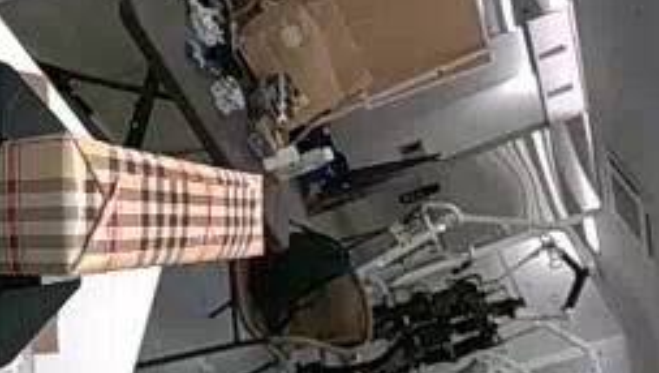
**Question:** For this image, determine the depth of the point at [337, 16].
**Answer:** 1.82 metres

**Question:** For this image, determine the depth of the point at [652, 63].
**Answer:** 3.78 metres

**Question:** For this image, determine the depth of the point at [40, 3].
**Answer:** 1.82 metres

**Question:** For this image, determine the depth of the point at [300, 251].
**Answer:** 2.08 metres

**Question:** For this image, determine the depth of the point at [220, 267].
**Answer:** 2.89 metres

